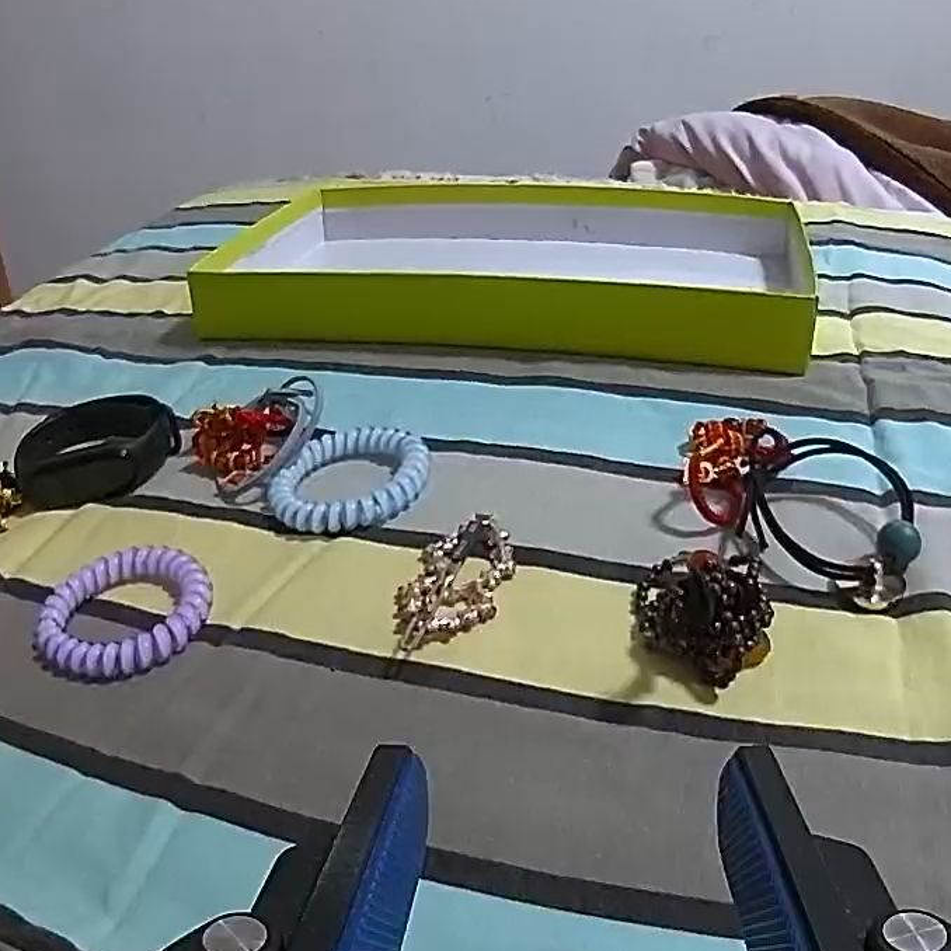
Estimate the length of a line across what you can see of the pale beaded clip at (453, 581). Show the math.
Real size ≈ 3.8 cm
Edges: (393, 612), (513, 552)
Apparent size = √((513 - 393)² + (612 - 552)²) = 134 px
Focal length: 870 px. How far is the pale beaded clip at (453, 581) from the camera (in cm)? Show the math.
Depth = focal length × real size / apparent size = 870 × 3.8 / 134 = 24.7 cm
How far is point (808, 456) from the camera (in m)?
0.281
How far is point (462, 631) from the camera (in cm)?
22.2
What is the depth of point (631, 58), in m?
1.351
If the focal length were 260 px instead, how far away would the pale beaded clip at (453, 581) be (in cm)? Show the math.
Depth = focal length × real size / apparent size = 260 × 3.8 / 134 = 7.4 cm
